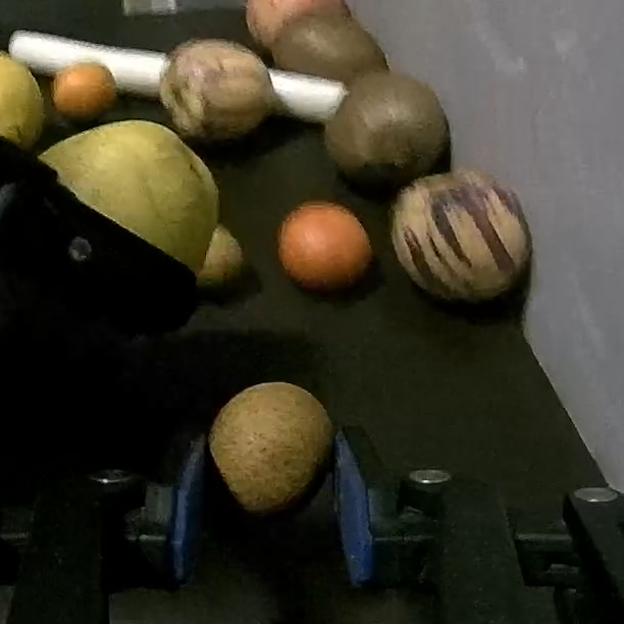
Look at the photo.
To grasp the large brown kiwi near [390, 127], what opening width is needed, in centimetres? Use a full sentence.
To fit around the large brown kiwi near [390, 127], the fingers should spread 5.0 centimetres.

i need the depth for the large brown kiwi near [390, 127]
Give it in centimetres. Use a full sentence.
In this image, the depth of the large brown kiwi near [390, 127] is roughly 32.9 centimetres.

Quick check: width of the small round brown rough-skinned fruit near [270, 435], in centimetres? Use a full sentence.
Edge to edge, the small round brown rough-skinned fruit near [270, 435] spans 2.3 centimetres.

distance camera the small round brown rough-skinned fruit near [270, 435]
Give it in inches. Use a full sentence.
Along the camera's viewing axis, the small round brown rough-skinned fruit near [270, 435] is 5.4 inches out.

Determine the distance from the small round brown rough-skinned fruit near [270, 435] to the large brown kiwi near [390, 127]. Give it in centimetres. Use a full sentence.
The distance from the small round brown rough-skinned fruit near [270, 435] to the large brown kiwi near [390, 127] is 21.6 centimetres.

